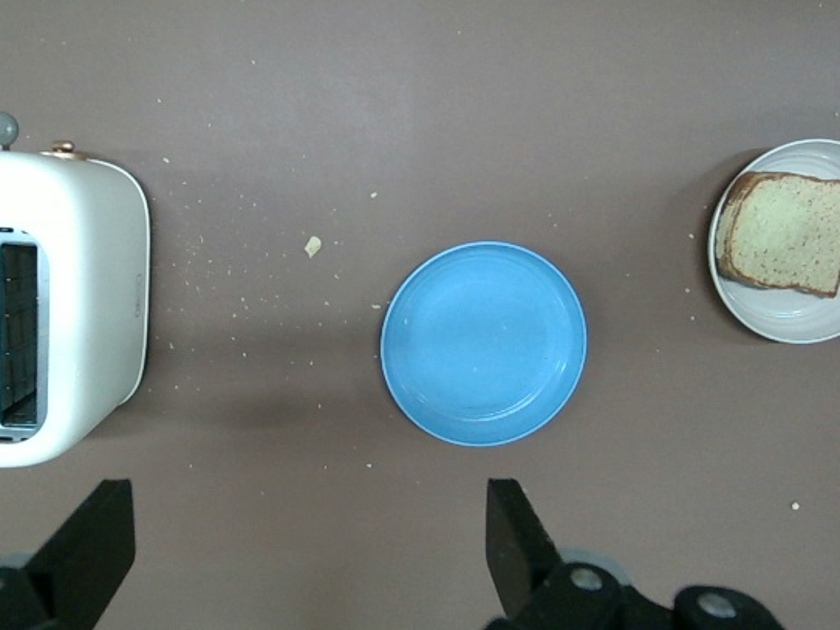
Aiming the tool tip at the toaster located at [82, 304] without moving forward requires 17.6 cm left and 1.3 cm up.
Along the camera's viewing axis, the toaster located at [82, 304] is 41.5 cm out.
